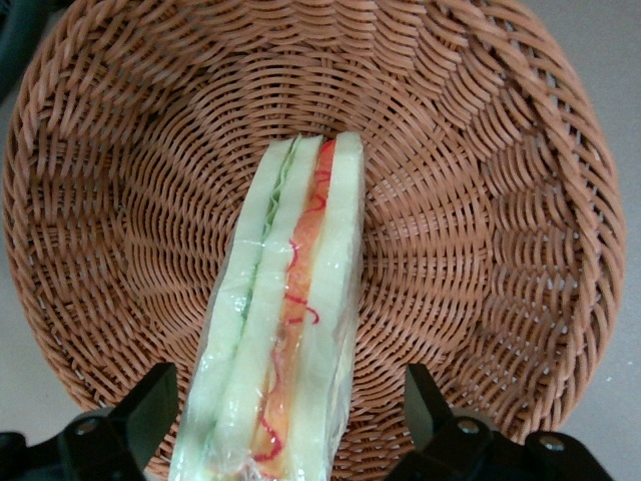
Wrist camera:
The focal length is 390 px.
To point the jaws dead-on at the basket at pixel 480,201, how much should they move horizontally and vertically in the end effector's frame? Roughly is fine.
9 centimetres right, then 7 centimetres up

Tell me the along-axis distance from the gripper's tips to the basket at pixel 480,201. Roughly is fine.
4 centimetres

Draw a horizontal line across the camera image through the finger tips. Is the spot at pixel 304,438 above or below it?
Below

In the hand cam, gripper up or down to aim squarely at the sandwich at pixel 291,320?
Up

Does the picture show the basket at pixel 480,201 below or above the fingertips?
Above

